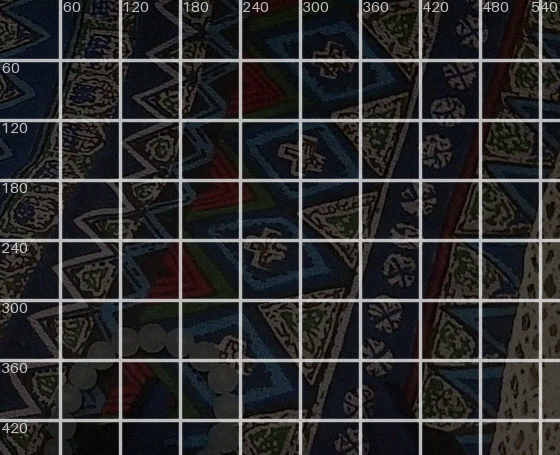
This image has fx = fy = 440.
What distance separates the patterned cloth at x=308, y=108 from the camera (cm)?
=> 15cm
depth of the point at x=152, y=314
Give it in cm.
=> 13cm
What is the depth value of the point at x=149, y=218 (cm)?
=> 14cm
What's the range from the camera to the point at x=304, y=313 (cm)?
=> 13cm
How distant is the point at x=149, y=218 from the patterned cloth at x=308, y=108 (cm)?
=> 7cm
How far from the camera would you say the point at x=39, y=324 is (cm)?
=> 12cm
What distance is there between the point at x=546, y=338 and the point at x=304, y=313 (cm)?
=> 8cm
